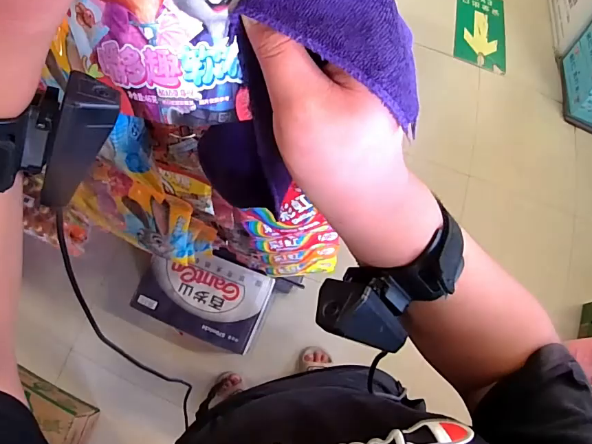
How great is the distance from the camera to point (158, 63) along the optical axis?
19.2 centimetres

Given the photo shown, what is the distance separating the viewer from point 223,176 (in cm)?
30.2

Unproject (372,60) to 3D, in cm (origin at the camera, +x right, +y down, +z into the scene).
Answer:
(3.4, -6.7, 16.8)

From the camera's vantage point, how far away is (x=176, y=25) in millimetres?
180

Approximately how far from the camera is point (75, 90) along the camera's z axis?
0.166m

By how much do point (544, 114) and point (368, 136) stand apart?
6.497 feet

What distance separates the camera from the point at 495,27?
184.7 centimetres

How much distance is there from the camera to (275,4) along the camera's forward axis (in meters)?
0.170

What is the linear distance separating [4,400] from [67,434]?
1191 millimetres

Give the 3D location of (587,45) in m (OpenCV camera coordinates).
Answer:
(1.468, -0.746, 1.563)

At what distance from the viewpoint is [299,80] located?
173 millimetres

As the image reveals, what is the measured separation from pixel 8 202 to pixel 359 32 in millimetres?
185

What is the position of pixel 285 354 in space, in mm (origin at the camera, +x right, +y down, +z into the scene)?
(-23, 445, 1371)

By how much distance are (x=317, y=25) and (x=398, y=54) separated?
0.126 feet

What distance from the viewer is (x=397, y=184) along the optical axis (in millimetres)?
205

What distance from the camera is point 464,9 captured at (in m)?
1.865
